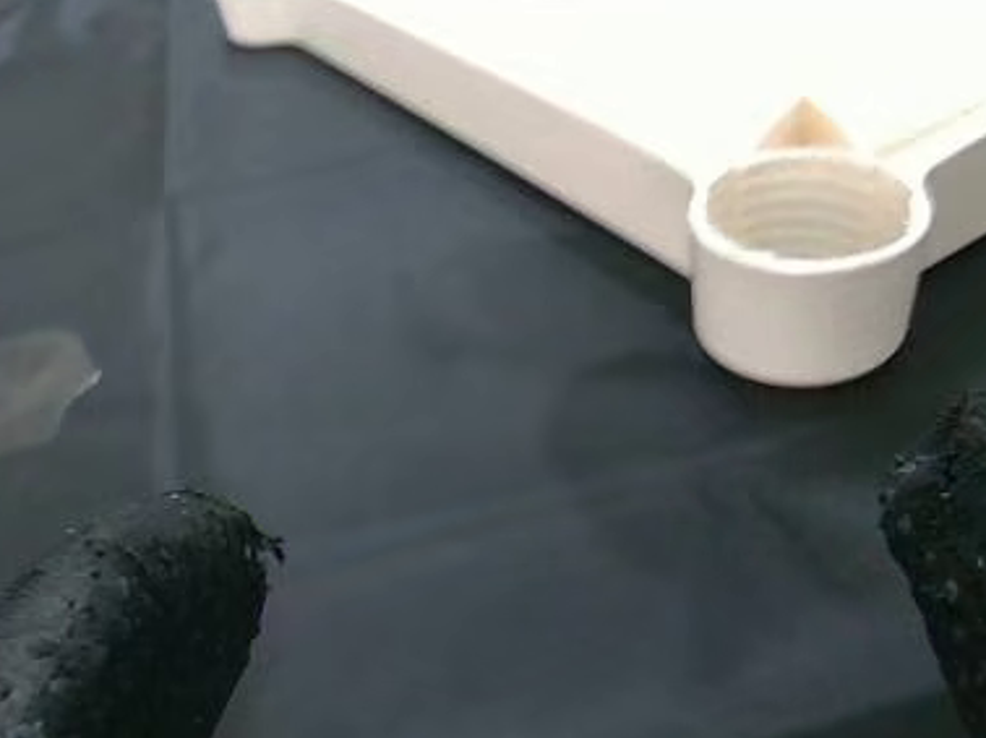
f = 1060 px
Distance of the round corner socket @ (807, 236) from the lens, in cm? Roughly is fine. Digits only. 27
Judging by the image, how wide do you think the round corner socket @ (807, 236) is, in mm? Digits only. 51
